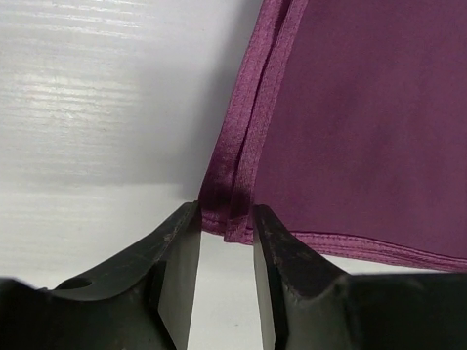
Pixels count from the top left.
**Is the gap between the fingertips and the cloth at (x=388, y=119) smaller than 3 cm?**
nope

